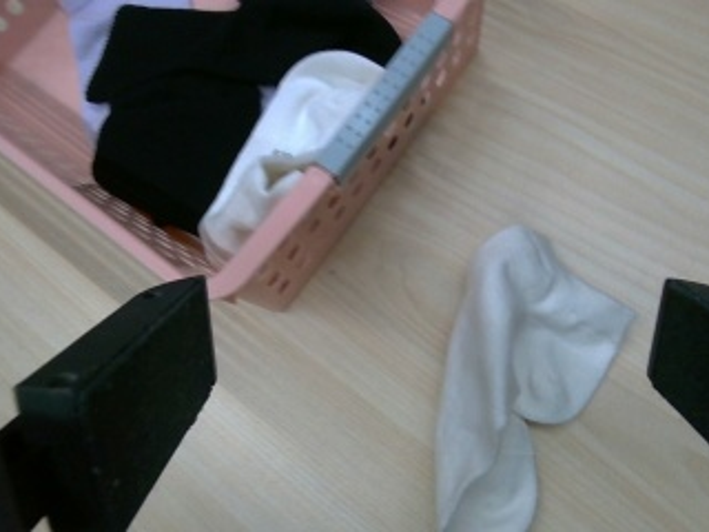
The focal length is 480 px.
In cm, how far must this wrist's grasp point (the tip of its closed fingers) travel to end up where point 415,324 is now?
12.8

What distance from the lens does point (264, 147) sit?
0.259m

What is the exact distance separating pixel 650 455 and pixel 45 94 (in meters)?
0.403

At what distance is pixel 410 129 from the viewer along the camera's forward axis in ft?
0.825

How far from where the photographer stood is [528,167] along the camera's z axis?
0.816 ft

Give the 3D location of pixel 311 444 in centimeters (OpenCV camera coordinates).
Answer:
(-2.0, 8.5, 23.2)

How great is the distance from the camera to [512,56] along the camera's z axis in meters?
0.269

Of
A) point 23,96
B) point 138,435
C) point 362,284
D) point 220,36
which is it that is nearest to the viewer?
point 138,435

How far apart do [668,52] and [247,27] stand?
233mm

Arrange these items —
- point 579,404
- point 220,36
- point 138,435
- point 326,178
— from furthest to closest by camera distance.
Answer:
1. point 220,36
2. point 579,404
3. point 326,178
4. point 138,435

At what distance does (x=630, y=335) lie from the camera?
216 millimetres

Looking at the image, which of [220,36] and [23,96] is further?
[23,96]

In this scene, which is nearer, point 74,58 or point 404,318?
point 404,318

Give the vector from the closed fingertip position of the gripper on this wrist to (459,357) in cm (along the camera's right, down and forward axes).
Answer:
(3.3, 3.5, 11.4)

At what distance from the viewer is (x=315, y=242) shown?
0.762 ft

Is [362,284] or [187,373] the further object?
[362,284]

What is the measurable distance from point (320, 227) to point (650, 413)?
17.2 centimetres

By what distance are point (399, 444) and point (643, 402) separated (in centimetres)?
11.2

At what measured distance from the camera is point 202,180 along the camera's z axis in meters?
0.257

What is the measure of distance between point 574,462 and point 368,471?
0.093 metres

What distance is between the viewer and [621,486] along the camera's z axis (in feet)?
0.657

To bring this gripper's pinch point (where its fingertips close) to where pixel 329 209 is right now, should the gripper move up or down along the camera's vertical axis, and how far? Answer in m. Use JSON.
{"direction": "up", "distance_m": 0.034}

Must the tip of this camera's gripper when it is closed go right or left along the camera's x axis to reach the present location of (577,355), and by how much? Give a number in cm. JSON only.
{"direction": "right", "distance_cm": 8.7}

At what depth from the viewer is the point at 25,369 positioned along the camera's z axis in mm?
275

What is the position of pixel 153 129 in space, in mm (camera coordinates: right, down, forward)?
(-106, -73, 263)

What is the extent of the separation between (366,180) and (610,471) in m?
0.174

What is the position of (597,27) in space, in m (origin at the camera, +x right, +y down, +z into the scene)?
(0.139, -0.136, 0.264)
